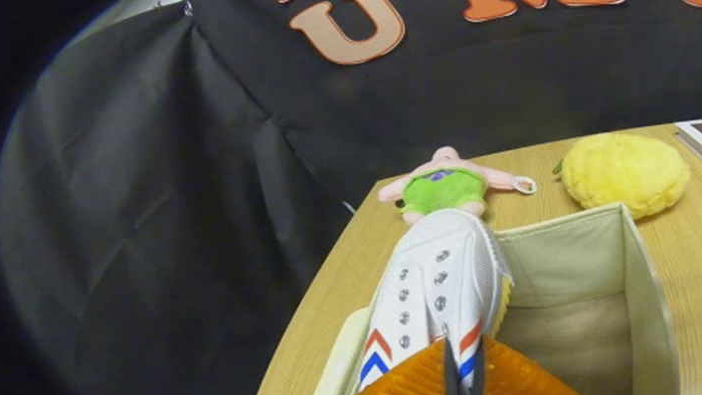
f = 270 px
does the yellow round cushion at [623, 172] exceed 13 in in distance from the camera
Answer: No.
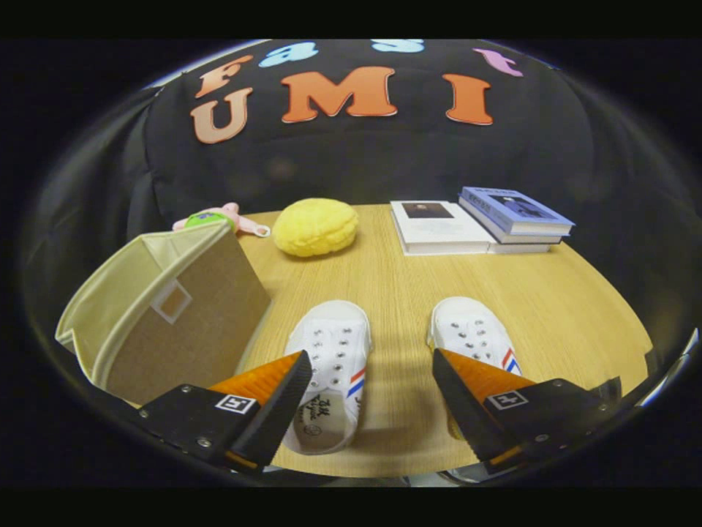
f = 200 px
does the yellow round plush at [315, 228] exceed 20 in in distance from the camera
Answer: No.
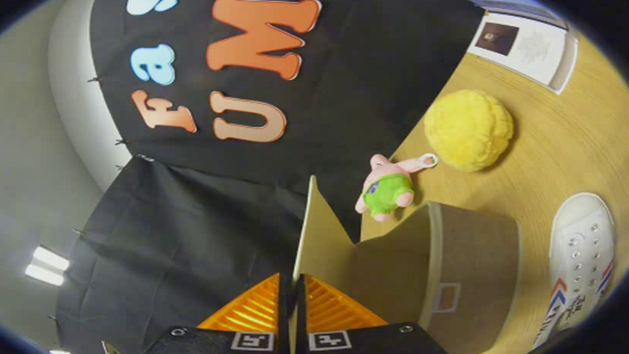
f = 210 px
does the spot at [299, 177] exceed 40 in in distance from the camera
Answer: No.
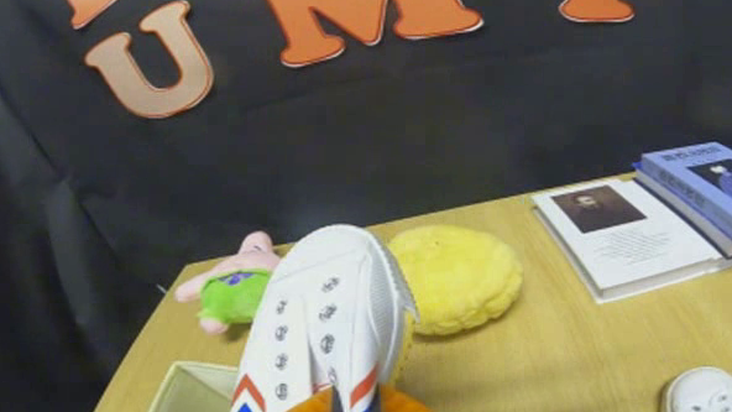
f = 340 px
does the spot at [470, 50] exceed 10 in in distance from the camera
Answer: Yes.
